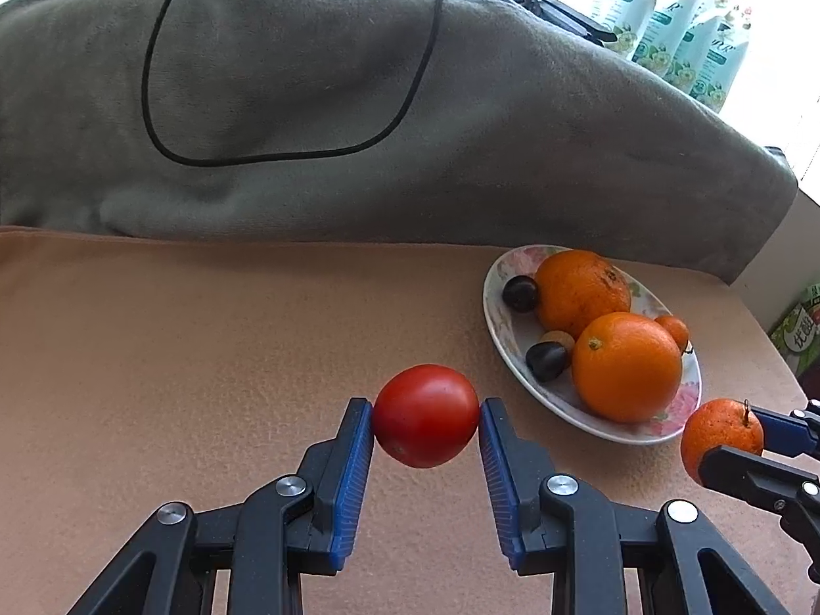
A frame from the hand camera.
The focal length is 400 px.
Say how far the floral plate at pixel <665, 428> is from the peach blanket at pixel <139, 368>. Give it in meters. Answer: Close to 0.311 m.
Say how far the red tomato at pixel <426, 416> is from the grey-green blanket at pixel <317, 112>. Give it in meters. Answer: Close to 0.188 m.
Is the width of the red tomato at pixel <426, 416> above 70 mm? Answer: no
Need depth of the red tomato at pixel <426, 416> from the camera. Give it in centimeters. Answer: The camera is 10.8 cm from the red tomato at pixel <426, 416>.
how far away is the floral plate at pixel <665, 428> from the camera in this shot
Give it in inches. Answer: 8.3 in.
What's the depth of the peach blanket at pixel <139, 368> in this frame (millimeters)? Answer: 181 mm or so.
